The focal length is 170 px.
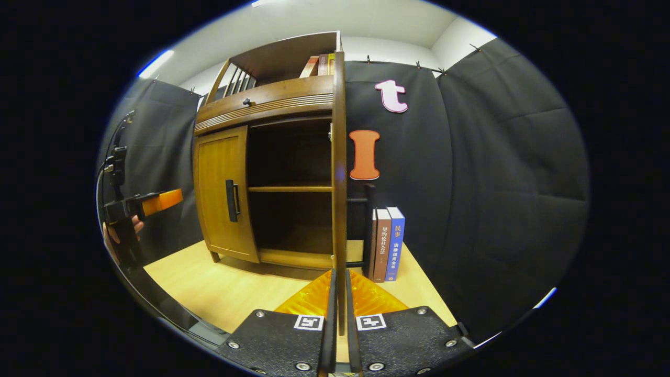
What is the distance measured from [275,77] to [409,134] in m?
0.96

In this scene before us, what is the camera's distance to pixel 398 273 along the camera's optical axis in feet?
1.76

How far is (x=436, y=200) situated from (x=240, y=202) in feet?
3.35

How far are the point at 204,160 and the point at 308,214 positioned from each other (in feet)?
1.95

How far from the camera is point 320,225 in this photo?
88.0cm

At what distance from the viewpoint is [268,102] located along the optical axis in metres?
0.41

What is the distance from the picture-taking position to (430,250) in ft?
3.09

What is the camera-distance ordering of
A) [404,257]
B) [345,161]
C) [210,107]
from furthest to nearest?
[404,257]
[210,107]
[345,161]

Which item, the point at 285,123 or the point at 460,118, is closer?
the point at 285,123

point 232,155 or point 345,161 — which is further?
point 232,155

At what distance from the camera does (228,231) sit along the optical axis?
496mm

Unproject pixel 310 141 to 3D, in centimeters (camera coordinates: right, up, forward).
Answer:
(-13.1, 30.0, 81.5)

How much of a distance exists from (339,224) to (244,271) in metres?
0.63

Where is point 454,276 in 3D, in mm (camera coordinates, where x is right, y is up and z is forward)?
(844, -680, 831)

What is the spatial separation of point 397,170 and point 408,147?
0.573ft

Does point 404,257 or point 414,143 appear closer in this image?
point 404,257

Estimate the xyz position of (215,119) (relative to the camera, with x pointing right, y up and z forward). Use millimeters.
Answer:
(-429, 296, 422)

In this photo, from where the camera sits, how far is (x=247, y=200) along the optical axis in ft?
1.55

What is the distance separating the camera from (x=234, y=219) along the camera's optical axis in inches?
17.40

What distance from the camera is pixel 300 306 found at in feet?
0.27

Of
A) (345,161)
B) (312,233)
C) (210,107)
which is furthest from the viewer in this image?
(312,233)

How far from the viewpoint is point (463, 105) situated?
0.71m

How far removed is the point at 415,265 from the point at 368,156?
2.250ft
